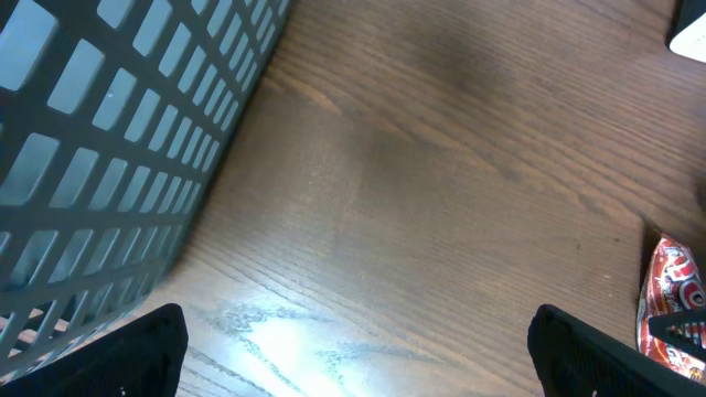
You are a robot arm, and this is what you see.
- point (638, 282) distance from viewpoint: 33.4 cm
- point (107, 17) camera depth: 12.7 cm
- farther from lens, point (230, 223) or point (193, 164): point (230, 223)
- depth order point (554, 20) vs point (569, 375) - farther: point (554, 20)
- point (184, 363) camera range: 31.8 cm
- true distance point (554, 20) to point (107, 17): 38.7 cm
